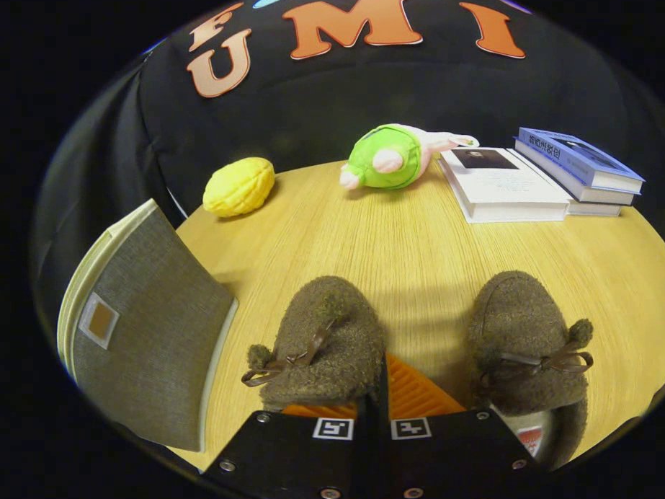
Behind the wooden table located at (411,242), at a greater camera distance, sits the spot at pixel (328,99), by 26.0 centimeters.
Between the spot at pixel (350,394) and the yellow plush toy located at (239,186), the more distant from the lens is the yellow plush toy located at (239,186).
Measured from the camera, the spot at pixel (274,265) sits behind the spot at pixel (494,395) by 24.5 centimeters.
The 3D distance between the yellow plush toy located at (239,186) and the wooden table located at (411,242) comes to 34.4 centimeters.
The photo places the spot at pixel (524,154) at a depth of 34.1 centimeters.
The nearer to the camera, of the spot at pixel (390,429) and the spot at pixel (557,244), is the spot at pixel (390,429).
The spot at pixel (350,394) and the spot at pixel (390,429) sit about 3.4 centimeters from each other.
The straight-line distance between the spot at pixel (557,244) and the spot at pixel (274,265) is 38.7 centimeters.
